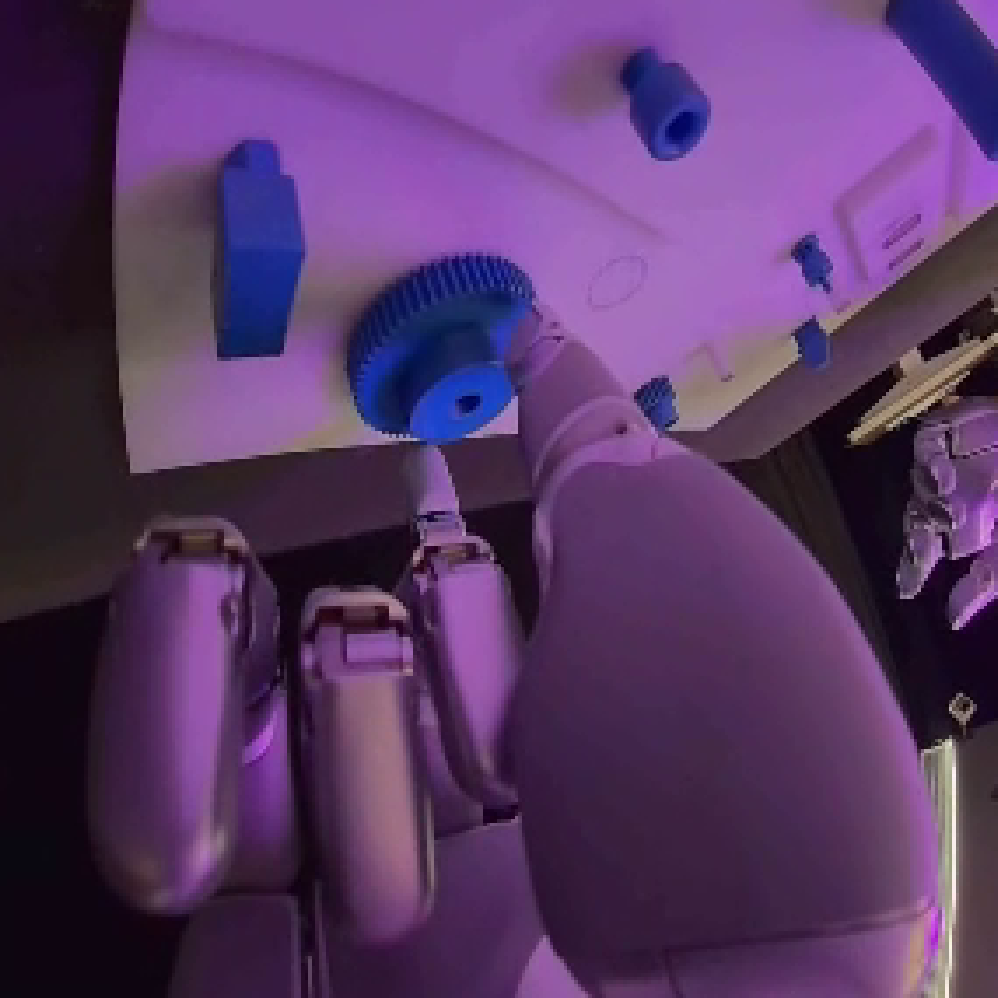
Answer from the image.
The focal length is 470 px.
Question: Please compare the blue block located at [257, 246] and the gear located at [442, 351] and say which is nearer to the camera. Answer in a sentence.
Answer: In the depth comparison of the blue block located at [257, 246] and the gear located at [442, 351], the closer one is the blue block.

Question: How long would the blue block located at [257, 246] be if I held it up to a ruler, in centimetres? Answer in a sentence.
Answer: At its longest, the blue block located at [257, 246] measures roughly 3.1 centimetres.

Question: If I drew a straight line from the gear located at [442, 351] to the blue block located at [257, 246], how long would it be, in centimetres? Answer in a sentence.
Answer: In the real scene, the gear located at [442, 351] and the blue block located at [257, 246] are separated by 6.3 centimetres, point to point.

